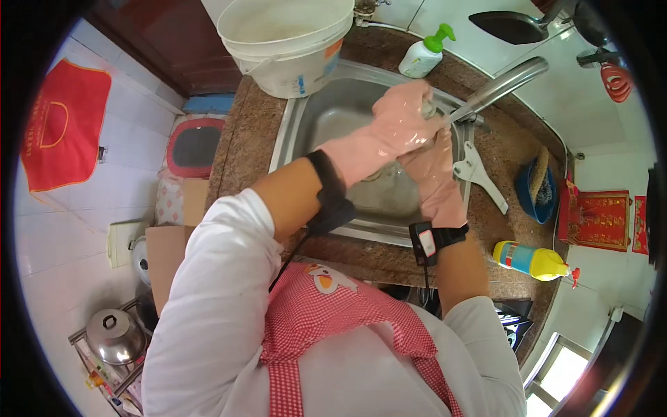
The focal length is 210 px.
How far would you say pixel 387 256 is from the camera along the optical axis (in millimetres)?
434

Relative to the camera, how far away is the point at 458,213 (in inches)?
11.48

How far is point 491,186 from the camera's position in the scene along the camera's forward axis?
0.44 meters

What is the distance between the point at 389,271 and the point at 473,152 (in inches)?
13.96

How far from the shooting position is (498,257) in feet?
1.43

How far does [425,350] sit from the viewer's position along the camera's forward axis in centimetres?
18.2

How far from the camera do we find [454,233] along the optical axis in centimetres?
29.5

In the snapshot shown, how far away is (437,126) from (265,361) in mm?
337

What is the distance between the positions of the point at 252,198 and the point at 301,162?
0.225 ft

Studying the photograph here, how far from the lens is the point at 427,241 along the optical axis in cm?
29.8

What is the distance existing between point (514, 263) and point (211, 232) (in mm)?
574

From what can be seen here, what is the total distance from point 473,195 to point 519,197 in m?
0.21

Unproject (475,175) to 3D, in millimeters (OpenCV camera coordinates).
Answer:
(331, -103, 433)

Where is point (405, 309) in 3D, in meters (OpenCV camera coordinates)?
(0.091, 0.126, 0.263)

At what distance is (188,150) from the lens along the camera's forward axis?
110.2 cm

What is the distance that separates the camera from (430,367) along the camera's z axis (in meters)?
0.16

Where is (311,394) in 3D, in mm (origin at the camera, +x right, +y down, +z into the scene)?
(-19, 124, 110)
